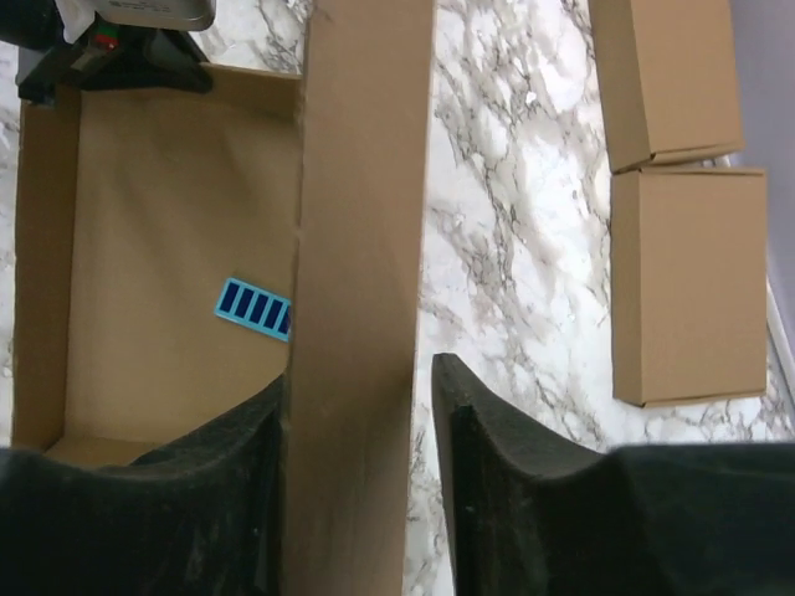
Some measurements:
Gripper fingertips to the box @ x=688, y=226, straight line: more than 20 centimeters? yes
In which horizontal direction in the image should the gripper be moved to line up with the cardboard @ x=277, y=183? left
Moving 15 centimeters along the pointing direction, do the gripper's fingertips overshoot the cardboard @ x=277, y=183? no
